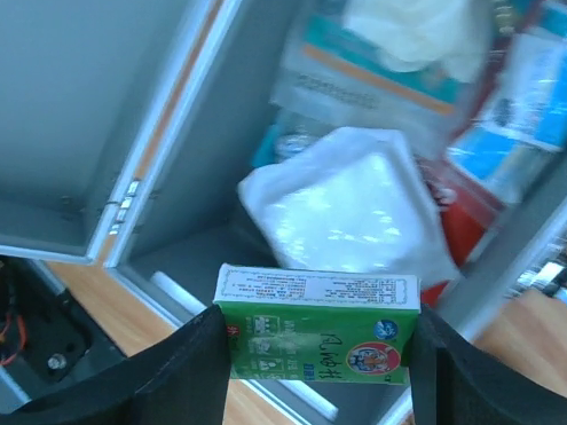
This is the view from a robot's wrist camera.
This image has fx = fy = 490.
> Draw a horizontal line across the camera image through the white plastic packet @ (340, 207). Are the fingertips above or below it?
In the camera image, the fingertips are below the white plastic packet @ (340, 207).
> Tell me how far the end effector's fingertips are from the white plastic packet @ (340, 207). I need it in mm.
The fingertips are 121 mm from the white plastic packet @ (340, 207).
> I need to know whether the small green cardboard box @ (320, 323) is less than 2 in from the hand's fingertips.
Yes.
